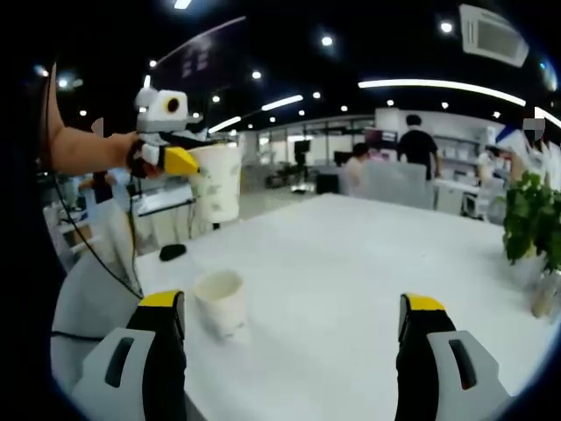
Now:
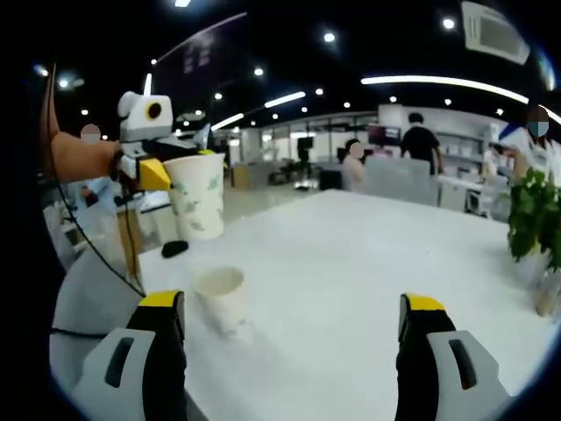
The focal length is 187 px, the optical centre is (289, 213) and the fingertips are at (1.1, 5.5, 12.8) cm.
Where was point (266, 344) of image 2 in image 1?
[264, 346]
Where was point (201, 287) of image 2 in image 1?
[199, 291]
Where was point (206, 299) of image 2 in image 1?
[204, 303]
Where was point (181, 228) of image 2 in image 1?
[179, 231]
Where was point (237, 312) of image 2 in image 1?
[236, 316]
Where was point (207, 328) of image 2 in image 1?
[205, 332]
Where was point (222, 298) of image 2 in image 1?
[220, 302]
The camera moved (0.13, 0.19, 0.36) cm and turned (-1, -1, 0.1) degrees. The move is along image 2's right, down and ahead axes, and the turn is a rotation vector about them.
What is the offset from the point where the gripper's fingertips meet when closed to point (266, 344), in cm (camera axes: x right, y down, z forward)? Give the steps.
Match in image 1: (264, 346)
Lens distortion: too large to triangulate
Depth ≈ 22.9 cm
Right of the camera ≈ -3.4 cm
Down from the camera ≈ 19.7 cm
Offset = (right, down, depth) - fingertips = (-3.4, 19.7, 22.9) - (1.1, 5.5, 12.8) = (-4.5, 14.2, 10.1) cm
Is that point where the fingertips would close? no
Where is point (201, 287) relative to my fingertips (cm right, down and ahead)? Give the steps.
Match in image 1: (199, 291)
Lens distortion: too large to triangulate
Depth ≈ 21.8 cm
Right of the camera ≈ -11.9 cm
Down from the camera ≈ 10.0 cm
Offset = (right, down, depth) - fingertips = (-11.9, 10.0, 21.8) - (1.1, 5.5, 12.8) = (-13.0, 4.5, 9.0) cm
Is that point where the fingertips would close? no
